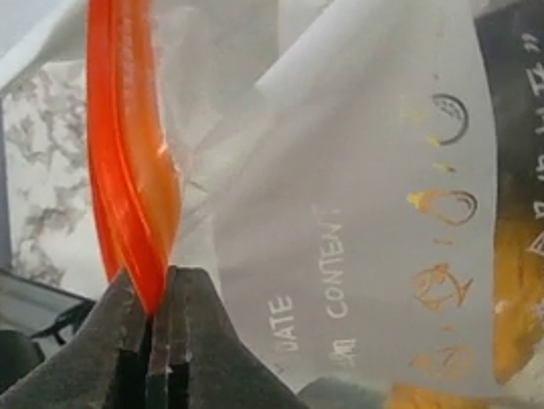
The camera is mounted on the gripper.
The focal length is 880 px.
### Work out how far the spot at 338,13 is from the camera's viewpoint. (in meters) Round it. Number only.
0.16

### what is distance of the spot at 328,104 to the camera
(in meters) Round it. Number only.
0.16

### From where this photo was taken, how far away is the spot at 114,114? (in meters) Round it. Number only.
0.14

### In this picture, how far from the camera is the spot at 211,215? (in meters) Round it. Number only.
0.15

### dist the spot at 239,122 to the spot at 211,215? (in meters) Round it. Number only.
0.02

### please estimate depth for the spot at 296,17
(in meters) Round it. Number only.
0.17

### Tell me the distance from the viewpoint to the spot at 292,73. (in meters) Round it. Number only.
0.16

